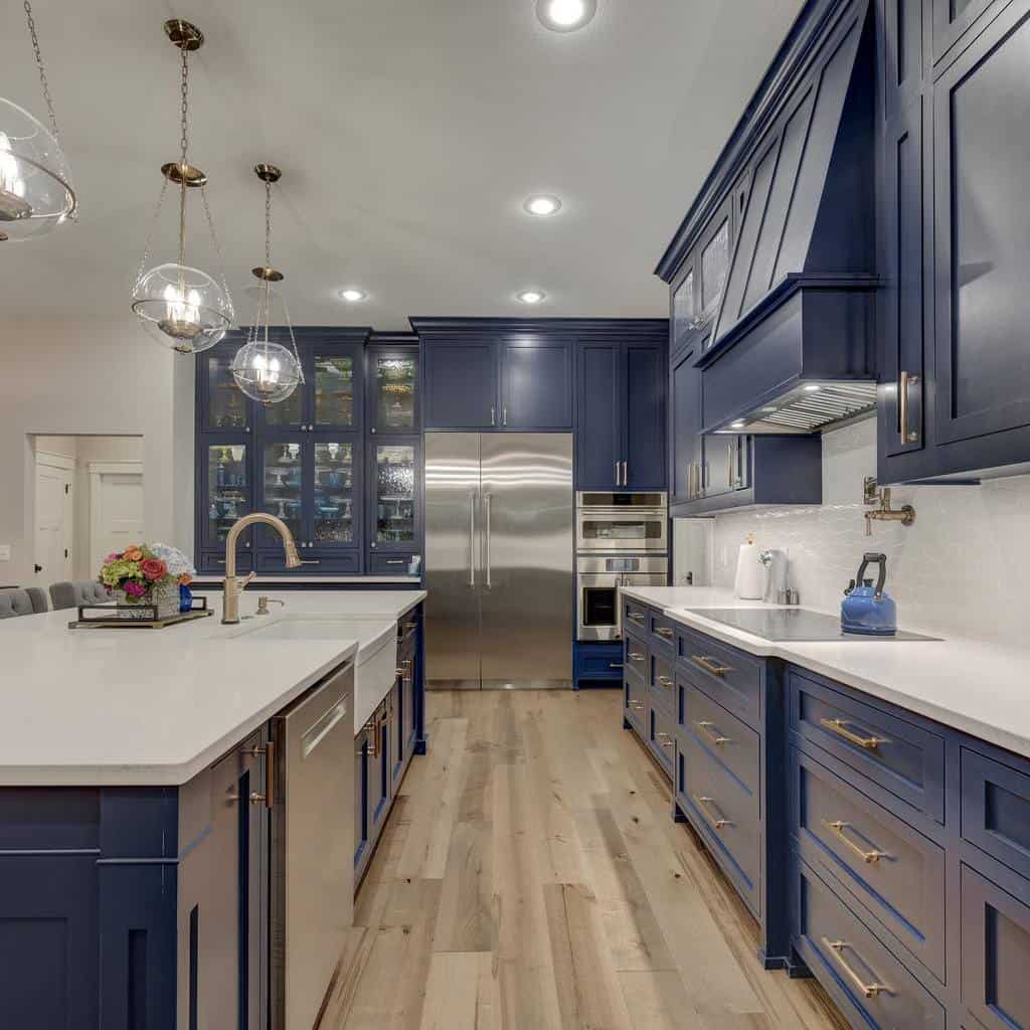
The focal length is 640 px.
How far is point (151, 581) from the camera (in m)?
2.107
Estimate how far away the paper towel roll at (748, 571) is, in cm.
323.8
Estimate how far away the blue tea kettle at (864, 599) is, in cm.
196.6
